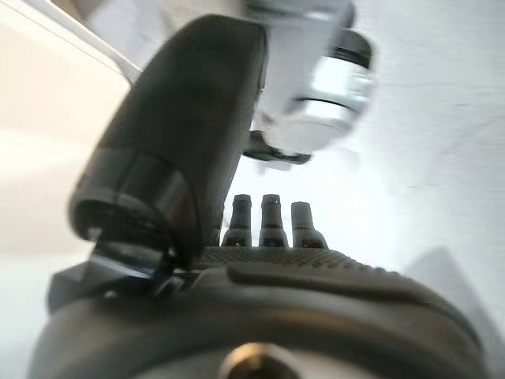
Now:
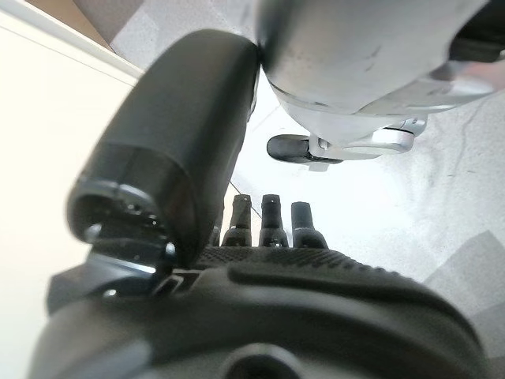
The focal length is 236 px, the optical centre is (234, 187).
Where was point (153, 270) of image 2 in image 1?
moved
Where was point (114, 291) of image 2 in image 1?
moved
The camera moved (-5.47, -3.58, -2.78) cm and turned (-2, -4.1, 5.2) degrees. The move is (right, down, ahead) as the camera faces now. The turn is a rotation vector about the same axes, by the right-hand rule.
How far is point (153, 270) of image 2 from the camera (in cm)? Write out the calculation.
In image 1: it moved, so can't triangulate
Depth by eye: about 5.5 cm
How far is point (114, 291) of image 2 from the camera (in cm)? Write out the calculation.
In image 1: it moved, so can't triangulate
Depth by eye: about 5.4 cm
